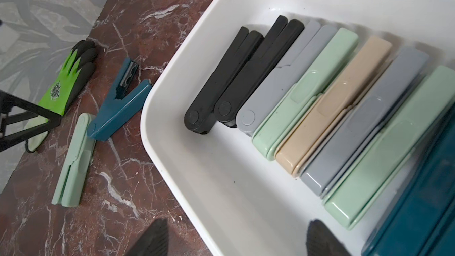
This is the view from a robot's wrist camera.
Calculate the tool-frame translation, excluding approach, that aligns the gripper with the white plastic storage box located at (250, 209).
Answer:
Right 15 mm, down 118 mm.
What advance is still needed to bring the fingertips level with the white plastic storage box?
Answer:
105 mm.
